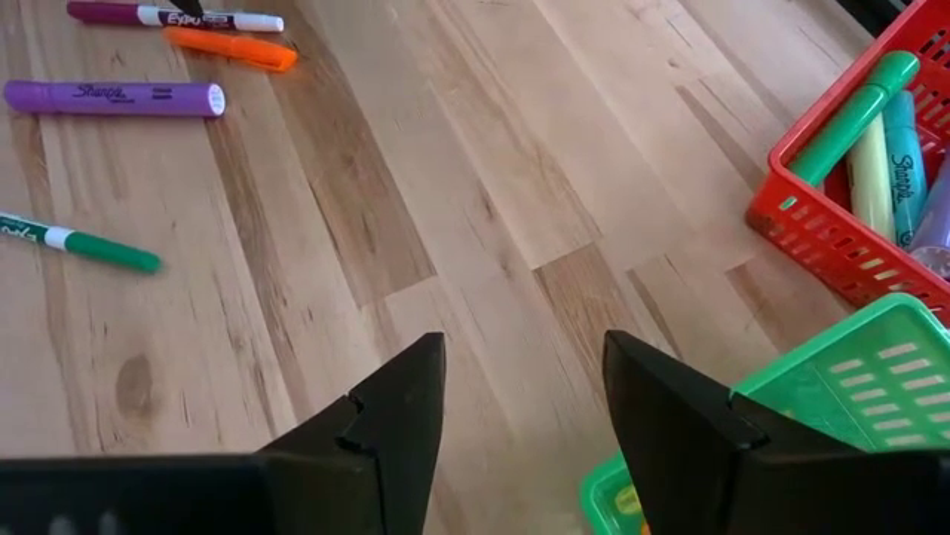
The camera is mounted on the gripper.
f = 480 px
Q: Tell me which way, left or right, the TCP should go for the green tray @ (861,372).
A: Right
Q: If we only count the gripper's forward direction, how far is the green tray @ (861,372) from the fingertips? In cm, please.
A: 8.4 cm
